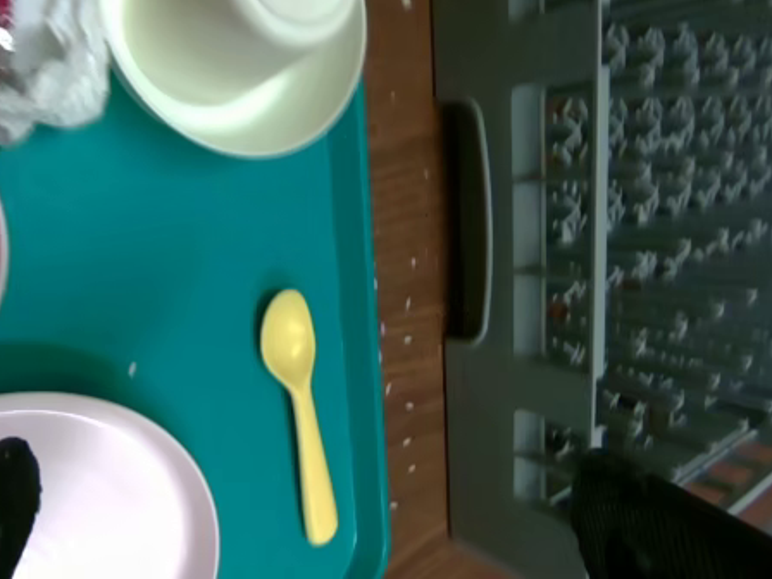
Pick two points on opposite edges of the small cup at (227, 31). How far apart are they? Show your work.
Real span ~ 7.5 cm
Edges: (126, 31), (338, 31)
Apparent span = 338 - 126 = 212 px
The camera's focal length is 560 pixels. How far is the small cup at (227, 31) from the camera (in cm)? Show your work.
Distance from the camera = focal length * real span / apparent span = 560 * 7.5 / 212 = 19.8 cm
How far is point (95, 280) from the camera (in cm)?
25.0
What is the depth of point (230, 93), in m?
0.223
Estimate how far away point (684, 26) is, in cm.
38.1
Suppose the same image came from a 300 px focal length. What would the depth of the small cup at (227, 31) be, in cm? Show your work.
Distance from the camera = focal length * real span / apparent span = 300 * 7.5 / 212 = 10.6 cm
